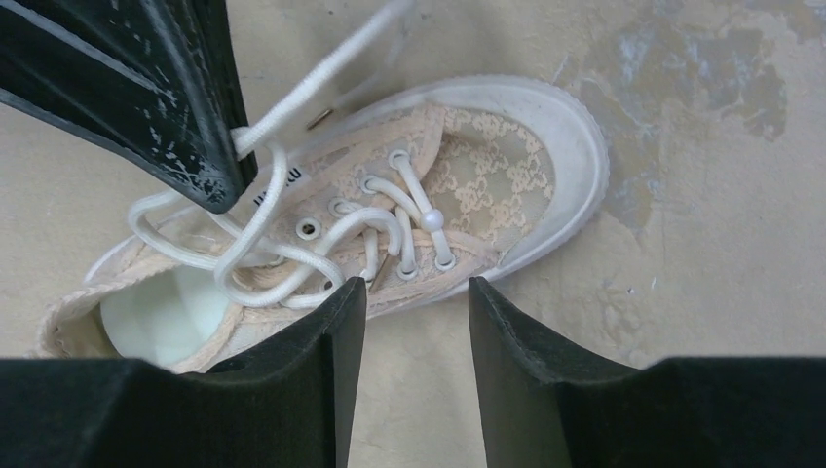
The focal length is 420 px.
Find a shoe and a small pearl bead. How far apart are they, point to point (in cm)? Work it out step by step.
Shoe: pixel (448, 184), depth ≈ 18.7 cm
Small pearl bead: pixel (431, 218), depth ≈ 16.7 cm
Gap in the image plane ≈ 1.8 cm
Depth gap = 18.7 - 16.7 = 2.0 cm
Total distance = √(gap in the image plane² + depth gap²) = √(1.8² + 2.0²) = 2.7 cm
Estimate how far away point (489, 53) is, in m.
0.22
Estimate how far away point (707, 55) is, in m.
0.22
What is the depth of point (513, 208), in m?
0.18
